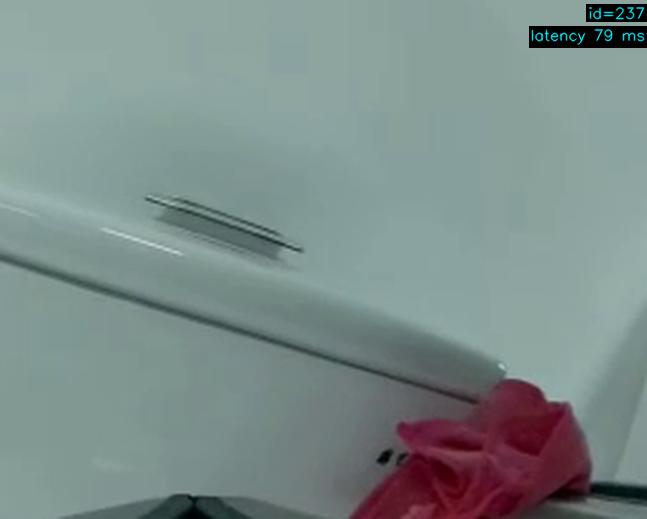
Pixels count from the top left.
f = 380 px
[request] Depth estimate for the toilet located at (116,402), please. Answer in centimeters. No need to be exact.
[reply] 13 centimeters
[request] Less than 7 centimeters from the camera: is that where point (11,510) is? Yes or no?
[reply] no
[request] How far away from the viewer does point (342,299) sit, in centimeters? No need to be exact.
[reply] 17 centimeters
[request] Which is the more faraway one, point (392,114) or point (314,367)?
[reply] point (392,114)
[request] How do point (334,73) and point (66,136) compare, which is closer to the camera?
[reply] point (66,136)
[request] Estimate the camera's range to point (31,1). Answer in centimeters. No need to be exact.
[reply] 26 centimeters
